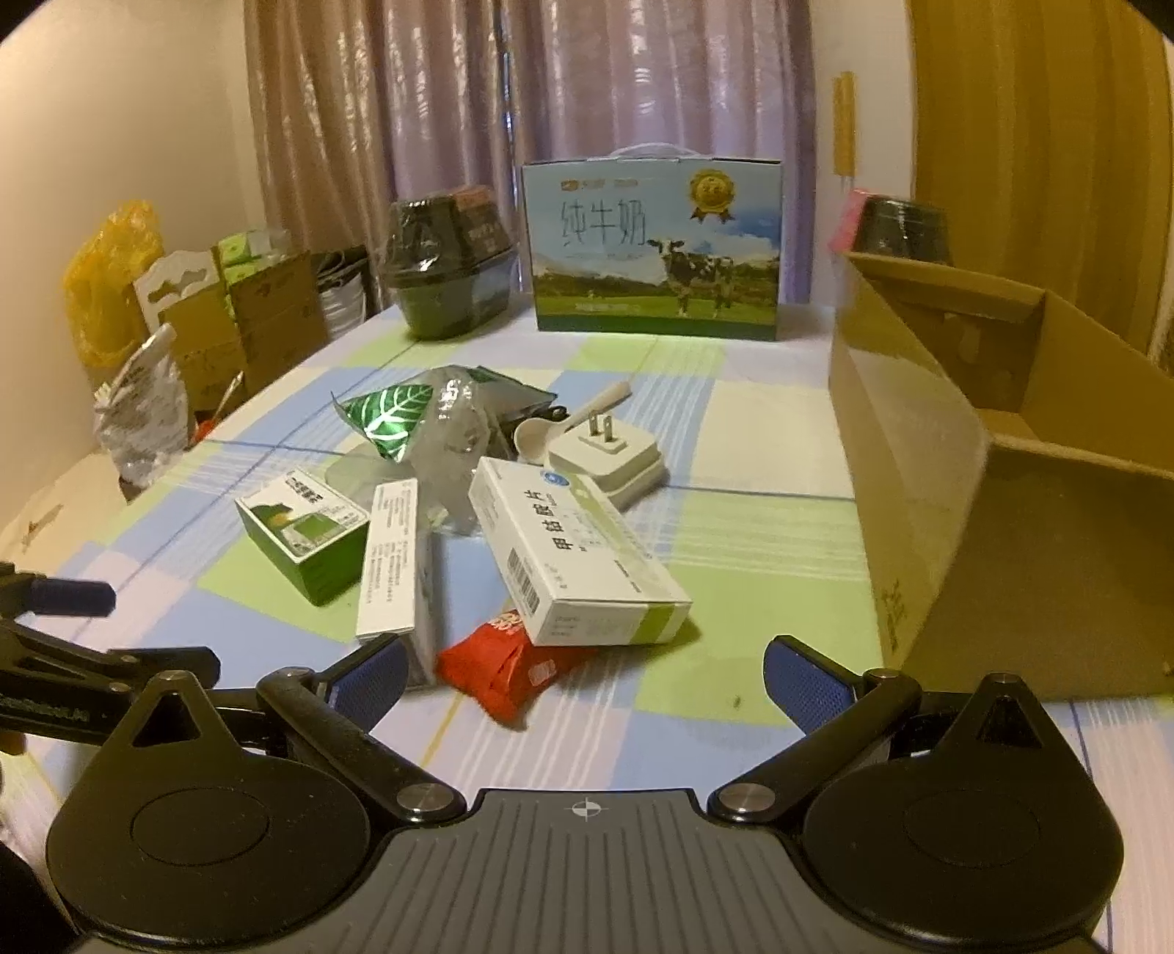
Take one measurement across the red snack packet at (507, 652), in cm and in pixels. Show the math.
True size ≈ 3.9 cm
Opposite edges: (481, 624), (543, 690)
Apparent size = √((543 - 481)² + (690 - 624)²) = 91 px
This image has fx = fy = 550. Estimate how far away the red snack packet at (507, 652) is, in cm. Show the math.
Depth = focal length · true size / apparent size = 550 · 3.9 / 91 = 23.6 cm
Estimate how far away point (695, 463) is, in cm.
37.0
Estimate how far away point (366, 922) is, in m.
0.038
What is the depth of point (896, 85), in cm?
49.5
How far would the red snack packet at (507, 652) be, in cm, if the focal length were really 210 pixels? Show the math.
Depth = focal length · true size / apparent size = 210 · 3.9 / 91 = 9.0 cm
